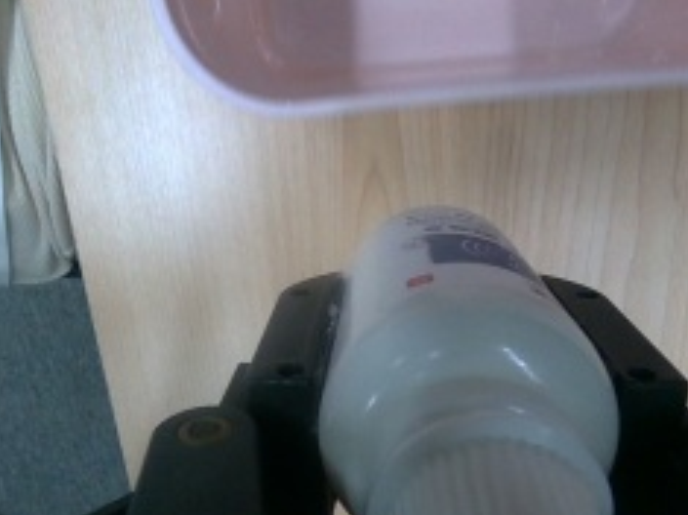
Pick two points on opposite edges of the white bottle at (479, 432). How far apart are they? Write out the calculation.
True size ≈ 3.4 cm
Opposite edges: (323, 445), (615, 421)
Size in the image = √((615 − 323)² + (445 − 421)²) = 293 px
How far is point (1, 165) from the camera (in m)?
0.288
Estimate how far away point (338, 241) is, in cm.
26.9
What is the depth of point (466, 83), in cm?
24.8
